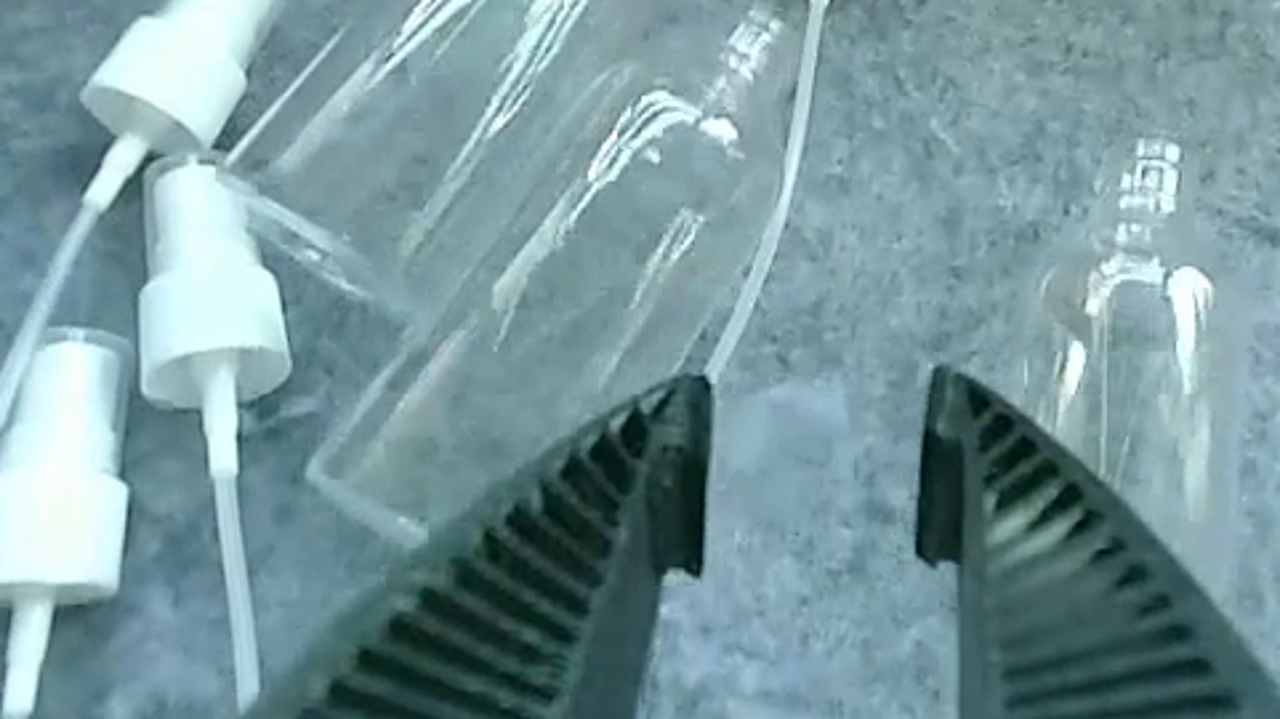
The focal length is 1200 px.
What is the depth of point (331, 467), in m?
0.210
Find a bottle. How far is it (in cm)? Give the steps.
Location: (1132, 339)
Edge pixels: (1023, 366), (1238, 366)
Span in the image = 1238 - 1023 = 215 px
True span ≈ 4.4 cm
Distance = focal length * true span / span in the image = 1200 * 4.4 / 215 = 24.6 cm
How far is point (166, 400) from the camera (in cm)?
20.3
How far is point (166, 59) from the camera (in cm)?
21.2
